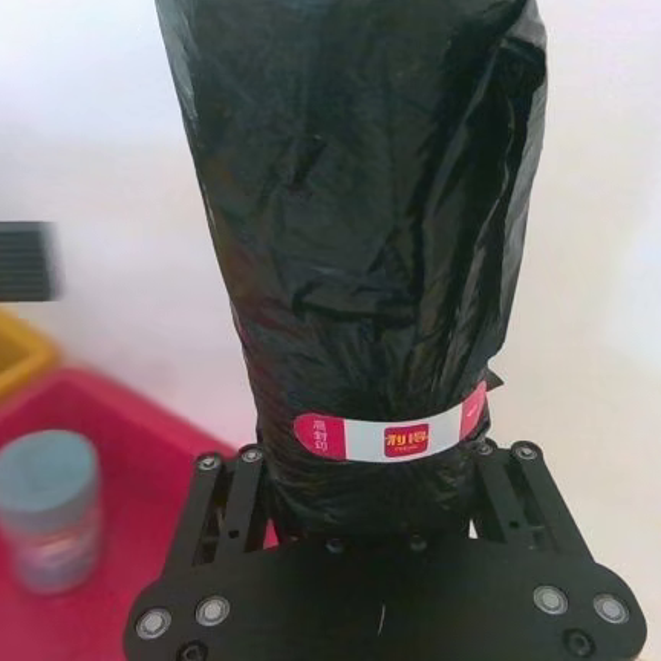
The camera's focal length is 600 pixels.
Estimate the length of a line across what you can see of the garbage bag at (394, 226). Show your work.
True size ~ 4.5 cm
Edge pixels: (218, 257), (527, 203)
Size in the image = sqrt((527 - 218)**2 + (257 - 203)**2) = 314 px
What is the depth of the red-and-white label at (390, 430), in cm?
10.7
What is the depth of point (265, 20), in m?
0.064
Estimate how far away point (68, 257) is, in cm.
34.5
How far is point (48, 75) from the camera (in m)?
0.283
